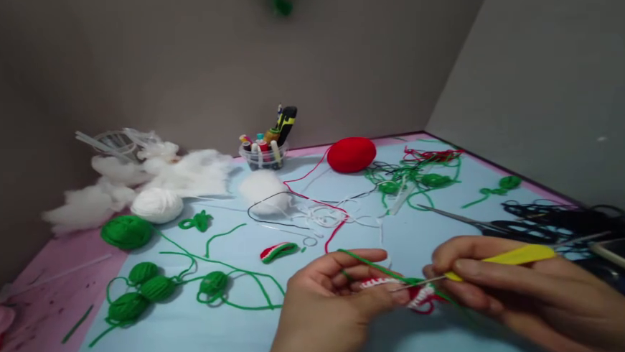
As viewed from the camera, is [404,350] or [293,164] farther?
[293,164]

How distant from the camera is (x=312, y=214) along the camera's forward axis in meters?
0.35

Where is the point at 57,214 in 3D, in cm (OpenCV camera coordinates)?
(-40.6, 7.8, 26.3)

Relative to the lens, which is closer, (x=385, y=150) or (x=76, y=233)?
(x=76, y=233)

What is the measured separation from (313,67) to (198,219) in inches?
29.43

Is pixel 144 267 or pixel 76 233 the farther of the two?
pixel 76 233

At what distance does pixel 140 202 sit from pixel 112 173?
0.14 metres

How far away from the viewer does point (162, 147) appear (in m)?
0.41

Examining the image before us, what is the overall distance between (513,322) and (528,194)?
0.30 m

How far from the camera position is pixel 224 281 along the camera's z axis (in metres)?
0.22

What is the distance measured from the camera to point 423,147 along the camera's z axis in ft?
1.84

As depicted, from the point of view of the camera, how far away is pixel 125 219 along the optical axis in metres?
0.26

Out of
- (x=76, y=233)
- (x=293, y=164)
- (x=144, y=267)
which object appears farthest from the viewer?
(x=293, y=164)

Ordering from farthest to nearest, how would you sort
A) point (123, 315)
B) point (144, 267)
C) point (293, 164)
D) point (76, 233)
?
point (293, 164) → point (76, 233) → point (144, 267) → point (123, 315)

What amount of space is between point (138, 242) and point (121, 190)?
0.509 feet

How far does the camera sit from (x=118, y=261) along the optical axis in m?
0.25

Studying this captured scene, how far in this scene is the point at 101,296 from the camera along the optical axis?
0.20 meters

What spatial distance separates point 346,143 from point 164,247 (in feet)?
1.28

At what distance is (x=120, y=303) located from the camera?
0.17 meters

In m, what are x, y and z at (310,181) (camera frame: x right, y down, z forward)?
(-0.007, 0.017, 0.449)

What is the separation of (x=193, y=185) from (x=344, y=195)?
10.65 inches

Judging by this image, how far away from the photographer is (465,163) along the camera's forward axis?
509 mm

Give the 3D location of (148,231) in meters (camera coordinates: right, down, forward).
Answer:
(-0.242, 0.109, 0.277)
